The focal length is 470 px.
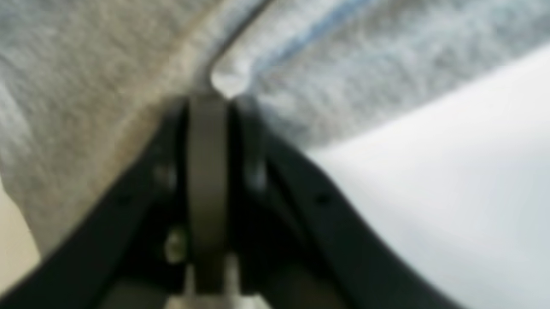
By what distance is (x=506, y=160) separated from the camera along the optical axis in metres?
0.090

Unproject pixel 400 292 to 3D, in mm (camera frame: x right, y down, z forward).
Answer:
(17, 19, 65)

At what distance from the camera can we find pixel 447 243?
9.6 cm

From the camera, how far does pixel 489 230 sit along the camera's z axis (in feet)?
0.303

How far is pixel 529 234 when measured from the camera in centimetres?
9.0

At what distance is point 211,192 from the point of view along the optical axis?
90 mm

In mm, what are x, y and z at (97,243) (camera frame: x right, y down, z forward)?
(-28, 14, 71)

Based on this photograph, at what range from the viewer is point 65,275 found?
6.4 cm

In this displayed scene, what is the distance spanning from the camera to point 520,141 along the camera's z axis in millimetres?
89

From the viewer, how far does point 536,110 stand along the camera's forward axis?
3.44 inches

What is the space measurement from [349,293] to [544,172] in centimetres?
4.6

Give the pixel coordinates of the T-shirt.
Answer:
[87,19]
